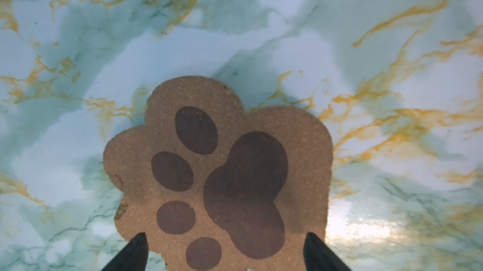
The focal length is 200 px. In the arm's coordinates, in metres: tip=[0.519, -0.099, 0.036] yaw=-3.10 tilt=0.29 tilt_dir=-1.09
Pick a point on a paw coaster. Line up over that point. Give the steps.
Paw coaster: pixel (220, 180)
Where the gripper would land: (225, 222)
Gap right in the picture ~ -0.003 m
Gap up in the picture ~ 0.023 m
Picture right, in the arm's axes = (cos(yaw), sin(yaw)) = (cos(-3.10), sin(-3.10)) = (-0.999, -0.042)
Picture up, in the arm's axes = (-sin(yaw), cos(yaw)) = (0.042, -0.999)
Move = gap right * picture right + gap up * picture up = -0.003 * (-0.999, -0.042) + 0.023 * (0.042, -0.999) = (0.004, -0.023) m
Goal = tip + move = (0.519, -0.099) + (0.004, -0.023) = (0.523, -0.122) m
Distance to move = sqrt(0.004**2 + (-0.023)**2) = 0.023 m
Lined up before moving (within 0.02 m)? 0.023 >= 0.02, so no
